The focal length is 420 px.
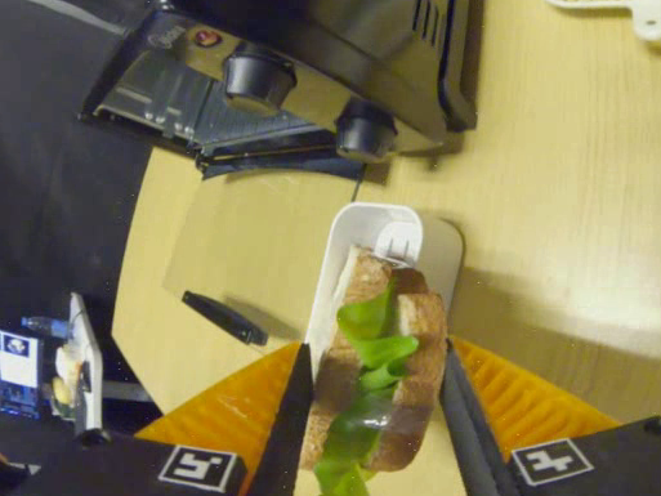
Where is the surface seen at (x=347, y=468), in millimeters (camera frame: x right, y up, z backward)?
(4, -90, -128)

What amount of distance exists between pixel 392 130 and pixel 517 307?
4.97 inches

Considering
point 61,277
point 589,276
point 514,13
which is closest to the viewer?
point 589,276

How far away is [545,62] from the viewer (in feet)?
0.669

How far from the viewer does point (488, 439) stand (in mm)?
84

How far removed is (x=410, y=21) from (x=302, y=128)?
0.464 ft

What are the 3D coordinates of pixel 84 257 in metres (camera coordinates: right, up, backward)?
(-1.017, -0.084, -1.507)

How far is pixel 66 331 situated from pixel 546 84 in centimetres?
152.2

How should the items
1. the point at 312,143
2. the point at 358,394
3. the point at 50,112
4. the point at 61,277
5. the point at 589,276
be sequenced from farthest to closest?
the point at 61,277
the point at 50,112
the point at 312,143
the point at 589,276
the point at 358,394

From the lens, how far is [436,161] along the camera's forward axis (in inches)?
10.17

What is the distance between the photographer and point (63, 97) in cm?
114.3

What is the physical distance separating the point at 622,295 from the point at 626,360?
36mm

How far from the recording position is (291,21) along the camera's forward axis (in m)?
0.148

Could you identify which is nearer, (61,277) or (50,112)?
(50,112)

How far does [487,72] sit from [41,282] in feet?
5.990

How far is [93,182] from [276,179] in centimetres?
133.0

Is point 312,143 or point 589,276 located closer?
point 589,276

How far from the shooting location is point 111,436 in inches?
2.98

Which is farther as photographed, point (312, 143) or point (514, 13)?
point (312, 143)

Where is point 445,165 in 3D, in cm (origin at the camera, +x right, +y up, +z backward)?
(7.3, 5.8, -25.3)

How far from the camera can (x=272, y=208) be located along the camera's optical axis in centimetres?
39.6

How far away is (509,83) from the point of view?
0.223m

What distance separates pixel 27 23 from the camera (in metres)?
0.871
